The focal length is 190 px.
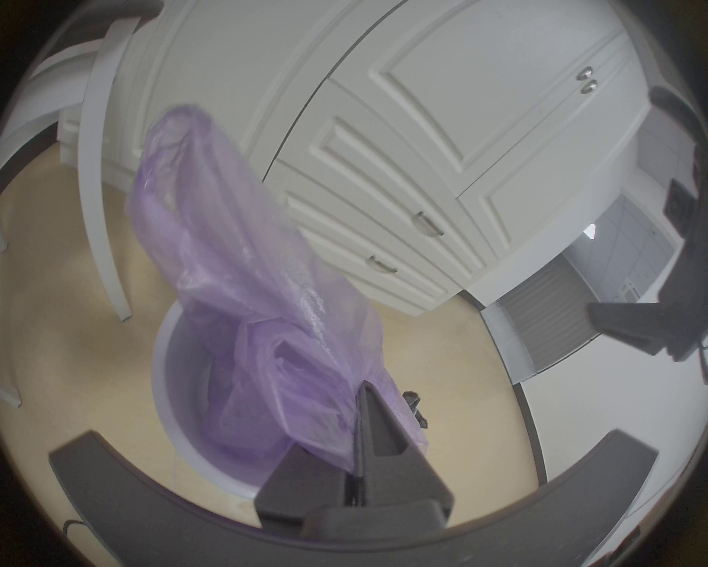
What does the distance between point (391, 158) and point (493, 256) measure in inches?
20.94

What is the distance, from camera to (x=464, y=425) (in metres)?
0.642

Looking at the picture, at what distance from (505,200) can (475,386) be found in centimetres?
99.6

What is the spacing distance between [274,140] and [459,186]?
43.5 cm

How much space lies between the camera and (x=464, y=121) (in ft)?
0.949

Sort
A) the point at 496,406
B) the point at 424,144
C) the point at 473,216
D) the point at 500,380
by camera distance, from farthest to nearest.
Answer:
the point at 500,380
the point at 496,406
the point at 473,216
the point at 424,144

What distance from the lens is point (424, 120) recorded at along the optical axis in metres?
0.295

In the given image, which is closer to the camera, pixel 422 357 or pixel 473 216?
pixel 473 216

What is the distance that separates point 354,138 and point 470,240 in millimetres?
456

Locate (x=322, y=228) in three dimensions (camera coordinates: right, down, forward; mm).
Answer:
(-81, -143, 475)

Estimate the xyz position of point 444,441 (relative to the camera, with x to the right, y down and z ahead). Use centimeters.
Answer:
(32.7, 56.2, 52.1)

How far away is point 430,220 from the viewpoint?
0.476 meters

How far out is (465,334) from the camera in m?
1.277

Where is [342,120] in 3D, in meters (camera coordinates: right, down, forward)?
(-0.021, -0.307, 0.291)

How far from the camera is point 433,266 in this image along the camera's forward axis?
619mm

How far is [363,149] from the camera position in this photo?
337 millimetres

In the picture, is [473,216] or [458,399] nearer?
[473,216]

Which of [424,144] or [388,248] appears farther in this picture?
[388,248]

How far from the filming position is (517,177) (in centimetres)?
38.0

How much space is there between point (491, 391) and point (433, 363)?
772 mm

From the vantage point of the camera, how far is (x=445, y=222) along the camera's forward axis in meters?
0.486

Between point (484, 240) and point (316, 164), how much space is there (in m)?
0.552

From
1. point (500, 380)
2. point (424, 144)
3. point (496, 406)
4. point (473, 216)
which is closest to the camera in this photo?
point (424, 144)
